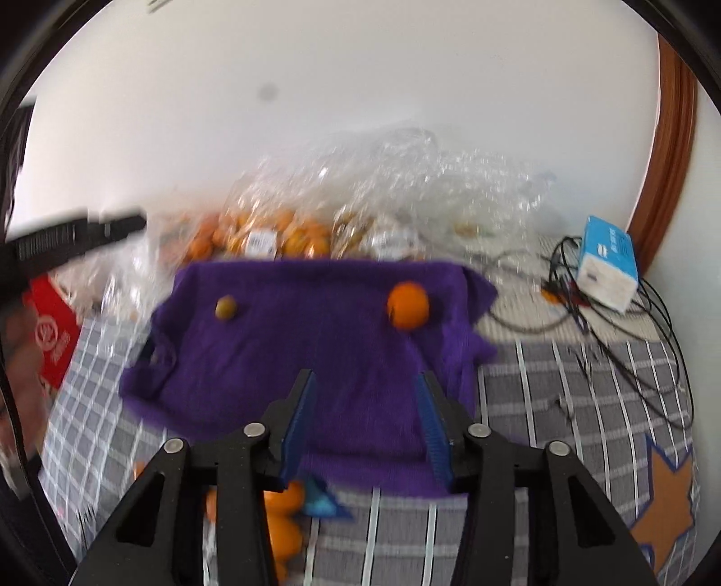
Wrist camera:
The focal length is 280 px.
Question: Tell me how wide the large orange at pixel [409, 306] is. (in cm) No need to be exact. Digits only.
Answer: 4

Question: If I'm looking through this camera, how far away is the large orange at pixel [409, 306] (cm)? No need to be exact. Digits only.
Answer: 24

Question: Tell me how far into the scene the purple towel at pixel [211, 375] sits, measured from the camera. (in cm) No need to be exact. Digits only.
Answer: 24

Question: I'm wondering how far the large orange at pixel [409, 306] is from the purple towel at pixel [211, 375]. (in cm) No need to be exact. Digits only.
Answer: 21

